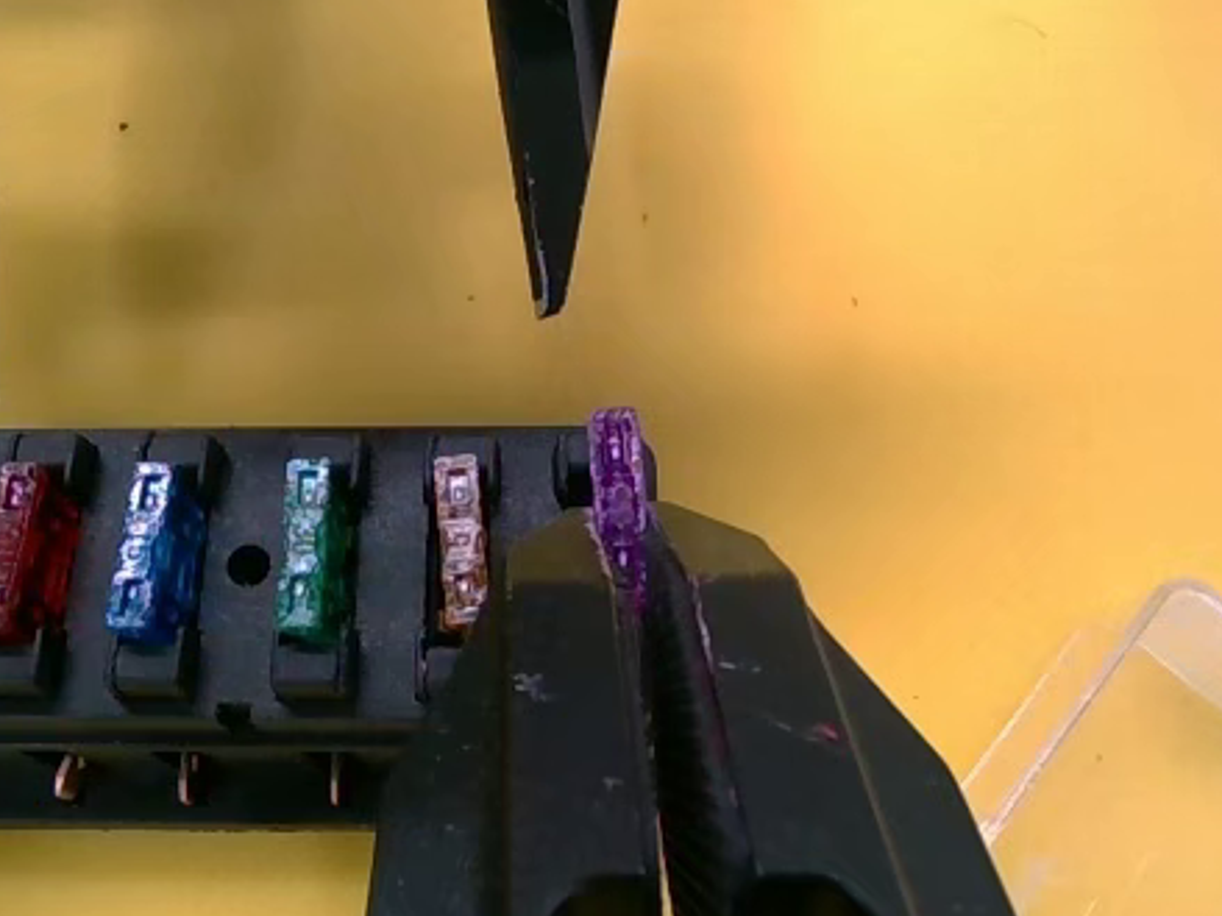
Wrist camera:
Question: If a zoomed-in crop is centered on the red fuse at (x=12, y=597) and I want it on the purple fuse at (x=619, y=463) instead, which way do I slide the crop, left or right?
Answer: Right.

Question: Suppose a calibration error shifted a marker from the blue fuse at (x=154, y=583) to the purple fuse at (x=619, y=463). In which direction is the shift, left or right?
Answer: Right.

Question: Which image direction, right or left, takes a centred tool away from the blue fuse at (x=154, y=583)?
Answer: Right.

